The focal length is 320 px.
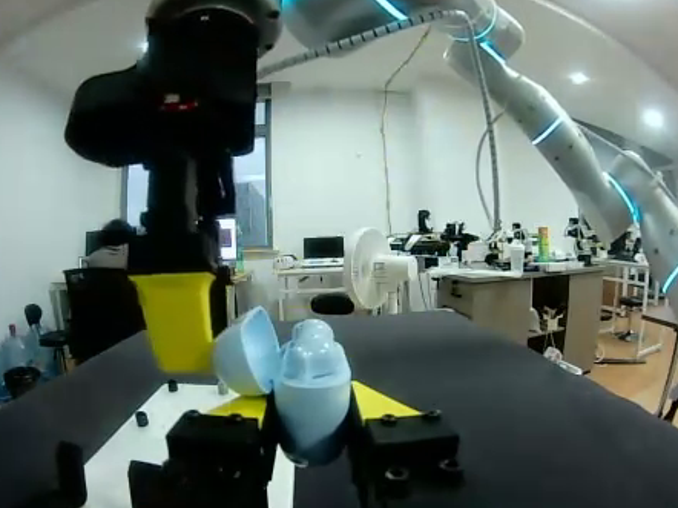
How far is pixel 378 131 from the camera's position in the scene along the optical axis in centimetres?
284.3

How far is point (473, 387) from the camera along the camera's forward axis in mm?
312

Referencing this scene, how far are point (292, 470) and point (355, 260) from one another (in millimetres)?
1077

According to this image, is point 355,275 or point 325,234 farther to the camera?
point 325,234

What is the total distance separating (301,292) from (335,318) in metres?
1.673

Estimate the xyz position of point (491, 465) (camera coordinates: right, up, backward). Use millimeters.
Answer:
(113, -149, -176)

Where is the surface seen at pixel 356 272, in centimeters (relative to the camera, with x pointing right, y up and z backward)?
(6.9, -7.1, -125.1)

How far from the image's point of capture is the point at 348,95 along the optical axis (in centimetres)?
283.8

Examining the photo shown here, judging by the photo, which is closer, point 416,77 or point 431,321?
point 431,321

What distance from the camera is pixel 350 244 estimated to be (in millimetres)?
1276

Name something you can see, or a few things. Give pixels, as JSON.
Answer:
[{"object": "case", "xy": [299, 382]}]

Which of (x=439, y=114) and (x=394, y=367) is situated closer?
(x=394, y=367)

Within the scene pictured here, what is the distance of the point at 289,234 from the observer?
110.59 inches

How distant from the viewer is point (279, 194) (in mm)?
2808

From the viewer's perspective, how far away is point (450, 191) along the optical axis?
8.989 feet

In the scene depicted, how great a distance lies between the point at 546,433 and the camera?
0.198 m

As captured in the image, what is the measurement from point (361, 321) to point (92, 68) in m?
2.840

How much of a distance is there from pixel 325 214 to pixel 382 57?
147.9 cm
